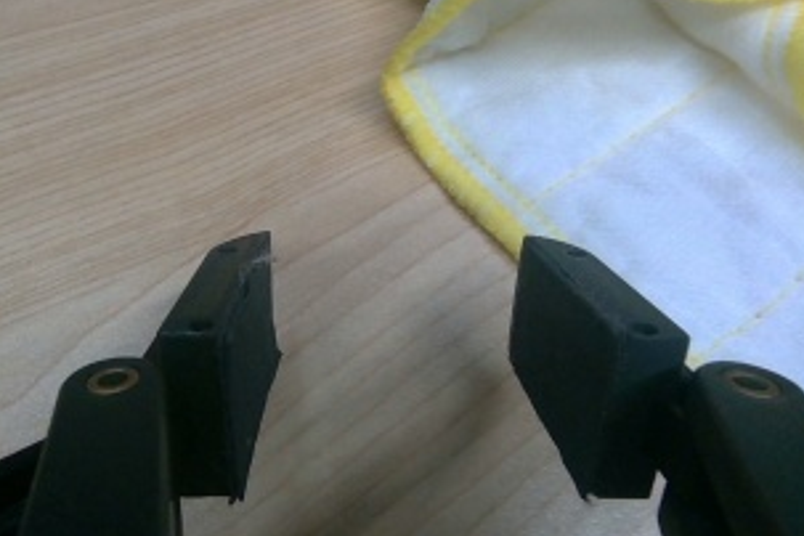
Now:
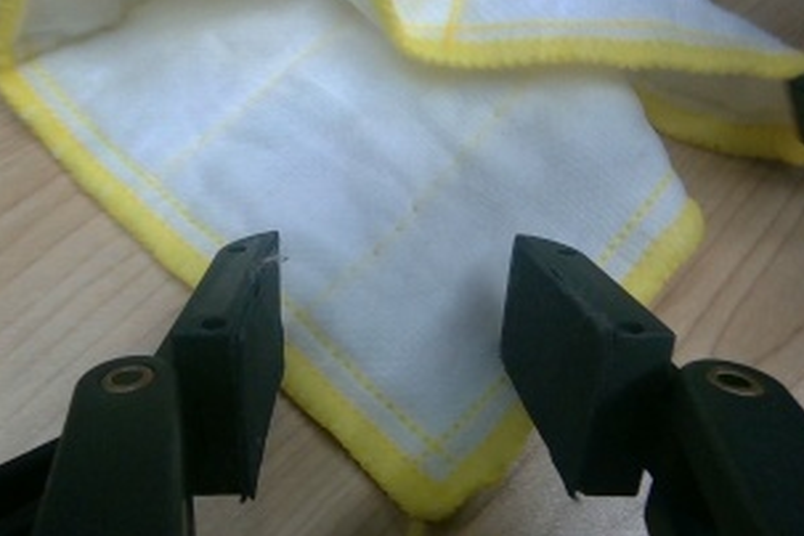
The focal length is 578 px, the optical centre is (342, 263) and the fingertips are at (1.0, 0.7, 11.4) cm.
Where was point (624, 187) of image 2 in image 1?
out of view
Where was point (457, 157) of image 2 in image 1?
out of view
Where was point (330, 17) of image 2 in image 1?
[702, 74]
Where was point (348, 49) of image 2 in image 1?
[730, 109]
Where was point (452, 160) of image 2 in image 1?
out of view
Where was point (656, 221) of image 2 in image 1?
out of view
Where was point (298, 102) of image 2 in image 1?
[679, 154]
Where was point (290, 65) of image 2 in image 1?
[663, 114]
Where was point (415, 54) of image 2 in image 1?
out of view
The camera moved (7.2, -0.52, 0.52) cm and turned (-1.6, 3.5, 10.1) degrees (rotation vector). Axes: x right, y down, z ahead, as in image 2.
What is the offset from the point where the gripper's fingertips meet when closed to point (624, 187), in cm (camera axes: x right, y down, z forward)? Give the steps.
Same point in image 1: out of view, so can't triangulate
Depth by eye ~ 11.4 cm
Right of the camera = (x - centre x) * depth / focal length = (624 - 342) * 11.4 / 578 = 5.6 cm
Down from the camera = (y - centre y) * depth / focal length = (187 - 263) * 11.4 / 578 = -1.5 cm
Offset = (right, down, depth) - fingertips = (5.6, -1.5, 11.4) - (1.0, 0.7, 11.4) = (4.6, -2.2, 0.0) cm
Would the fingertips close on that exact spot? no
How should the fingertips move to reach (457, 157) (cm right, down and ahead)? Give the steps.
Same point in image 1: out of view, so can't triangulate
Depth by eye ~ 12.0 cm
Right of the camera = (x - centre x) * depth / focal length = (457 - 342) * 12.0 / 578 = 2.4 cm
Down from the camera = (y - centre y) * depth / focal length = (157 - 263) * 12.0 / 578 = -2.2 cm
Offset = (right, down, depth) - fingertips = (2.4, -2.2, 12.0) - (1.0, 0.7, 11.4) = (1.4, -2.9, 0.6) cm
Would the fingertips close on that exact spot? no
